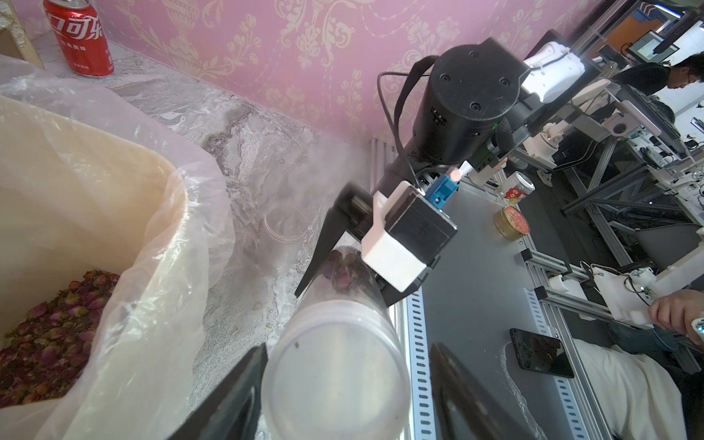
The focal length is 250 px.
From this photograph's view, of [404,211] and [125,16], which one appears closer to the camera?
[404,211]

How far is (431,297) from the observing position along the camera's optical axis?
52.9 centimetres

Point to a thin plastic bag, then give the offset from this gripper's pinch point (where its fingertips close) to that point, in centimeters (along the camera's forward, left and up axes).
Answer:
(182, 247), offset (4.9, 9.7, 3.3)

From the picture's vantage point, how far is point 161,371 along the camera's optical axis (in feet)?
0.422

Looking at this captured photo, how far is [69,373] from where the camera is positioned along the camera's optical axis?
252 millimetres

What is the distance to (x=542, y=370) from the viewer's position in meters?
0.538

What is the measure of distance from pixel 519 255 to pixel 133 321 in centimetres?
87.7

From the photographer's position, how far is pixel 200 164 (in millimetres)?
177

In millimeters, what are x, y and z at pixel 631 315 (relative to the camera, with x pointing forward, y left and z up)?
(714, -819, -269)

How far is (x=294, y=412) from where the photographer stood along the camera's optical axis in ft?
0.292

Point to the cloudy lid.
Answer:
[336,380]

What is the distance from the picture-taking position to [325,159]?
625 mm

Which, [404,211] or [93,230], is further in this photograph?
[93,230]

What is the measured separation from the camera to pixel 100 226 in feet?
0.660

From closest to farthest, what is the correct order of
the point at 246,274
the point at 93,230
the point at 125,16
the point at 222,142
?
the point at 93,230 < the point at 246,274 < the point at 222,142 < the point at 125,16

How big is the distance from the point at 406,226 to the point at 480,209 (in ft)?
2.494

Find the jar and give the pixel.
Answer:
(339, 289)

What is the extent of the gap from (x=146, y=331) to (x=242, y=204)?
37.6 centimetres

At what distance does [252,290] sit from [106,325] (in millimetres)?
299

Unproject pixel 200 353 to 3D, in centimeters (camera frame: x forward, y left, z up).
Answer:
(33.1, 20.0, -17.2)
